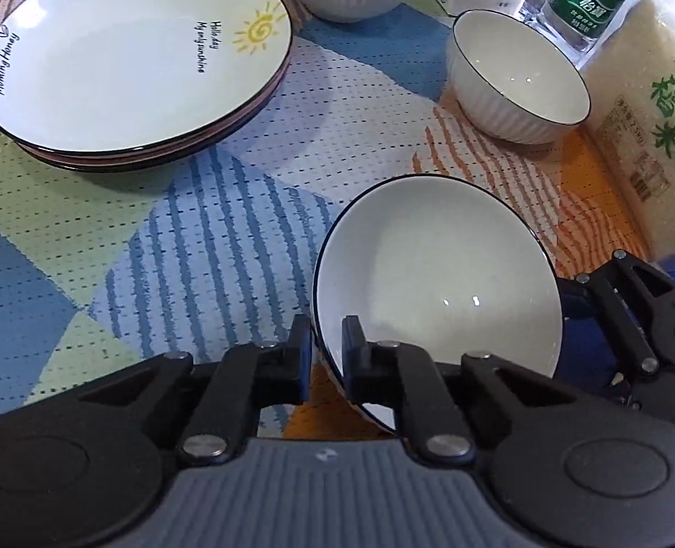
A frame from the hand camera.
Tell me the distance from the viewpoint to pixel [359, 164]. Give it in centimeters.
About 25.0 centimeters
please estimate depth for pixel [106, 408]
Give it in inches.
About 2.6 inches
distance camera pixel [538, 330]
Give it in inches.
About 7.0 inches
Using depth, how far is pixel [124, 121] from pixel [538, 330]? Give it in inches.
About 9.7 inches
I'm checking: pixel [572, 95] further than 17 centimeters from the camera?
Yes
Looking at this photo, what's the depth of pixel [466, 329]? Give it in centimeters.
About 19.2 centimeters
